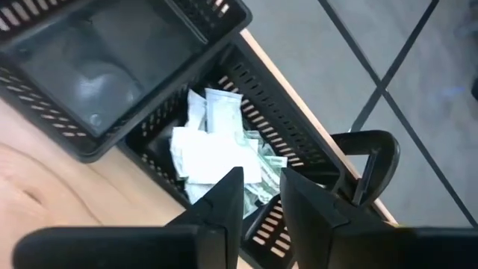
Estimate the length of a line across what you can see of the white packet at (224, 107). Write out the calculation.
Actual size ≈ 4.0 cm
Endpoints: (224, 91), (224, 135)
Size in the image = 135 − 91 = 44 px
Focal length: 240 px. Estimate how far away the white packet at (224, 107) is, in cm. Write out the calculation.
Depth = focal length × actual size ÷ size in the image = 240 × 4.0 ÷ 44 = 21.8 cm
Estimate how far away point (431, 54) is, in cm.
190.3
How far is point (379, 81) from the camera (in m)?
1.568
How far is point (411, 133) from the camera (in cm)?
166.0
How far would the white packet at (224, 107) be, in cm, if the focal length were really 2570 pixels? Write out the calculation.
Depth = focal length × actual size ÷ size in the image = 2570 × 4.0 ÷ 44 = 233.6 cm
